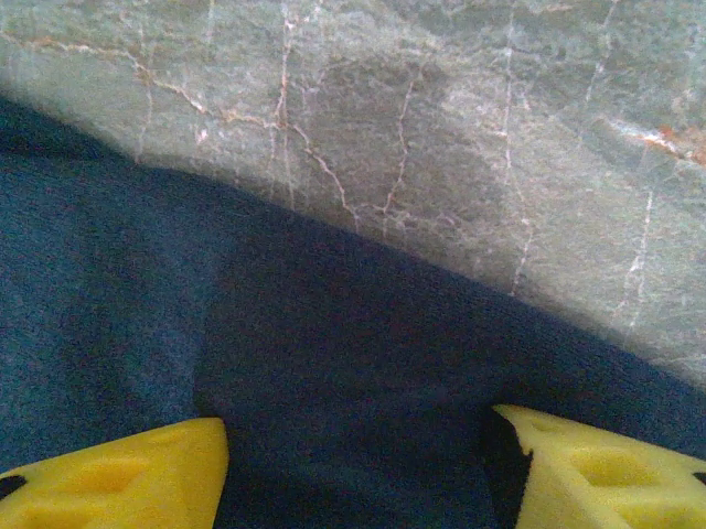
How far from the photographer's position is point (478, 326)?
82 mm

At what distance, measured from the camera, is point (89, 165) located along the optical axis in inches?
3.02

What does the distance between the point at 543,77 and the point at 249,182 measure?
2.13 inches

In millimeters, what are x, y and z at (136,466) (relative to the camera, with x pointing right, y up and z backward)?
(-35, -33, -70)

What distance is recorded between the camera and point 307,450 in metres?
0.090

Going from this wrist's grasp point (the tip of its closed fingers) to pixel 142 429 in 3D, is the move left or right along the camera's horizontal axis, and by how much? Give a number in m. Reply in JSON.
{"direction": "left", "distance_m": 0.043}

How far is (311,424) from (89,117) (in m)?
0.071

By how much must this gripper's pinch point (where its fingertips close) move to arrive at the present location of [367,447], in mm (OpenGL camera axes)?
(3, -3, 3)

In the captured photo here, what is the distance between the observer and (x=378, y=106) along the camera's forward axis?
2.95 inches

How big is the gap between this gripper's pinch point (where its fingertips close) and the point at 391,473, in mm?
13

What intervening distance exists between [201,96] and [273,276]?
0.111 ft

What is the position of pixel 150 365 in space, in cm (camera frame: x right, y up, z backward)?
(-3.9, -2.0, -8.5)

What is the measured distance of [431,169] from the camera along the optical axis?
0.078 metres

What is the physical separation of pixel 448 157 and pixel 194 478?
0.241 feet

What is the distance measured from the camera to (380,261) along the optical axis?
80 mm

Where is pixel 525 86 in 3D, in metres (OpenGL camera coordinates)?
(0.030, 0.031, -0.074)

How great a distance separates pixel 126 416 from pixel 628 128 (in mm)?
110

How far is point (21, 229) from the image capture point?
3.12 inches

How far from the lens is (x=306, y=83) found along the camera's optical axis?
74 millimetres

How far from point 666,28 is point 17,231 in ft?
0.389

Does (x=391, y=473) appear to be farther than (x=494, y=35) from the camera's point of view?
Yes

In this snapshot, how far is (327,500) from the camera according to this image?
0.308ft
